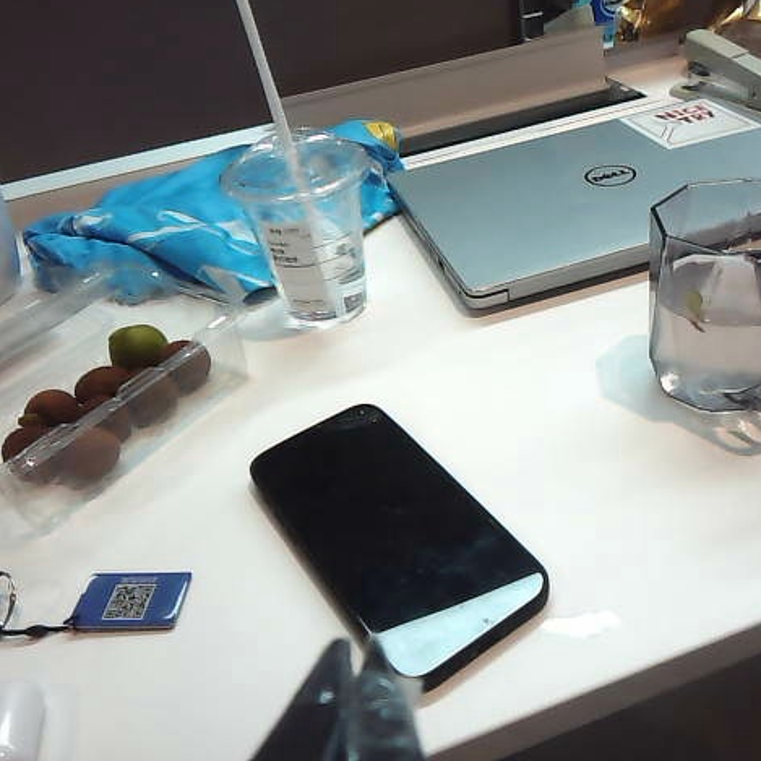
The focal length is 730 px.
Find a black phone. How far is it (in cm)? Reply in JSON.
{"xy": [399, 536], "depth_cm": 34.5}
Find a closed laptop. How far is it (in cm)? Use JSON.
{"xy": [609, 184], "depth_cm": 58.6}
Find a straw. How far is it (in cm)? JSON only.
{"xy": [265, 77], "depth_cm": 47.9}
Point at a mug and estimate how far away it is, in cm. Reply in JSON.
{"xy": [739, 299], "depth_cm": 34.4}
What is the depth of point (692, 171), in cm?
58.7
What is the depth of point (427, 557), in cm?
33.3
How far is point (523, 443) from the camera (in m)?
0.40
